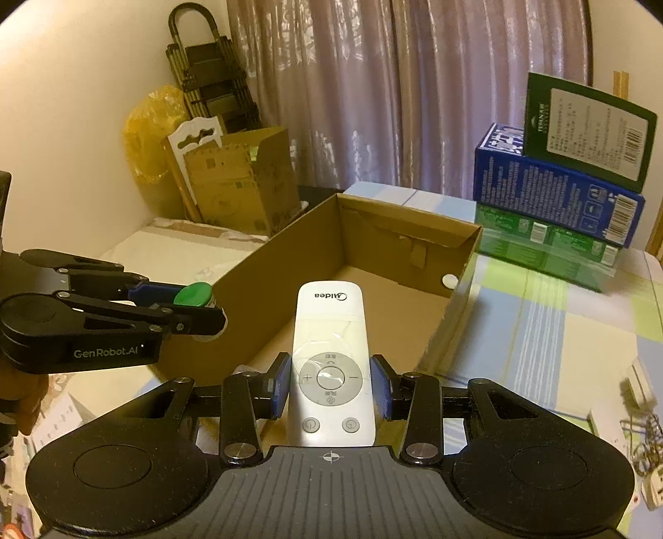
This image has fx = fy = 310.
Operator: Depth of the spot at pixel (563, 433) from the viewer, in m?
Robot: about 0.052 m
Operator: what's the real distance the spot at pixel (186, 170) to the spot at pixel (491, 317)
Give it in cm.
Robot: about 131.7 cm
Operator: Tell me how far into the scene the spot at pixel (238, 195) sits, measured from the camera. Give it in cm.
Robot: about 116.5 cm
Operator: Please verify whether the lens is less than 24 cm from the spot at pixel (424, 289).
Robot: nope
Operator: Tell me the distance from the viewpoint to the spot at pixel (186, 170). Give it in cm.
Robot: about 121.4 cm
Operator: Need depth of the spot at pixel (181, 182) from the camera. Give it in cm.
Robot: about 124.2 cm
